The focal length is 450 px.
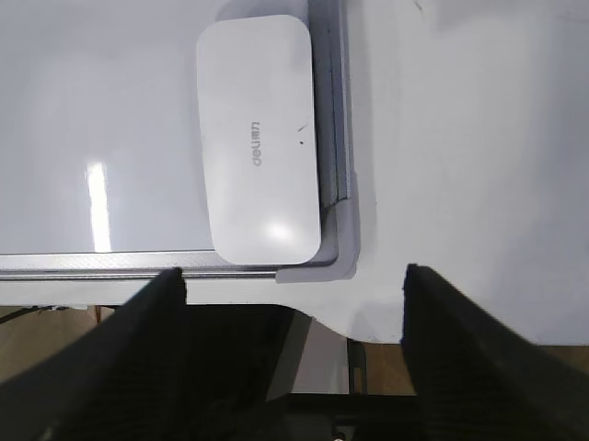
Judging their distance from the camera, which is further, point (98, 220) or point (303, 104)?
point (98, 220)

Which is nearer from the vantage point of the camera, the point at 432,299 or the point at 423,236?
the point at 432,299

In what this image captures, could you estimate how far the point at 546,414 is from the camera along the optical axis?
0.204 feet

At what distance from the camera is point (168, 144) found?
0.278m

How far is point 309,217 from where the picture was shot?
239mm

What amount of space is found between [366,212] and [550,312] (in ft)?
0.395

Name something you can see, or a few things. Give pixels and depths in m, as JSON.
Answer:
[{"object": "eraser", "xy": [259, 138], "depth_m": 0.234}]

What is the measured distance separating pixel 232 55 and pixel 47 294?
207mm

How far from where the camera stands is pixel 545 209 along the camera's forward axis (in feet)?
0.844

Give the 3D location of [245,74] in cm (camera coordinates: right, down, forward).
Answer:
(-2.7, -6.6, 23.3)

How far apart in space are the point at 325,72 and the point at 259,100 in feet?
0.151

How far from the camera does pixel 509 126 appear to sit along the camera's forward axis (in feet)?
0.833

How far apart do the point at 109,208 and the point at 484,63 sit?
240 millimetres

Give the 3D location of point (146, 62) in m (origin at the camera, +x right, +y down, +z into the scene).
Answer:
(-0.090, -0.086, 0.274)

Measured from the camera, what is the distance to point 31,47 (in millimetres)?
284

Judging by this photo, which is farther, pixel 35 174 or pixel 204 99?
pixel 35 174

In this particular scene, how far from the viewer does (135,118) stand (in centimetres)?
28.0

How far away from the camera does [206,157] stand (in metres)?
0.240
